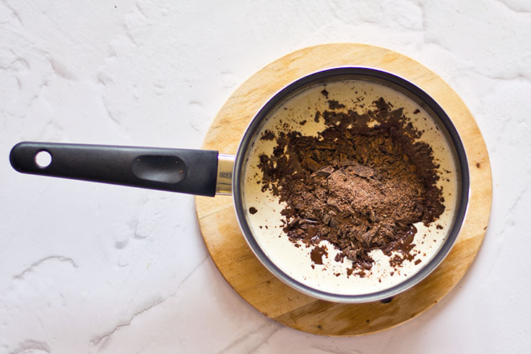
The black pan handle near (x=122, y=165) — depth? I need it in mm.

451 millimetres.

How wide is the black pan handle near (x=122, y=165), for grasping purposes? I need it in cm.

3 centimetres wide.

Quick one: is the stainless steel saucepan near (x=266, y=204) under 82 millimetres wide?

No.

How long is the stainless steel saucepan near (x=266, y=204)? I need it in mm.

My estimate is 335 millimetres.

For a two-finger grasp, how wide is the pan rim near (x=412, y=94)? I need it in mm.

About 169 millimetres.

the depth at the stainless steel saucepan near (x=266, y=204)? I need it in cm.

It's roughly 50 centimetres from the lens.

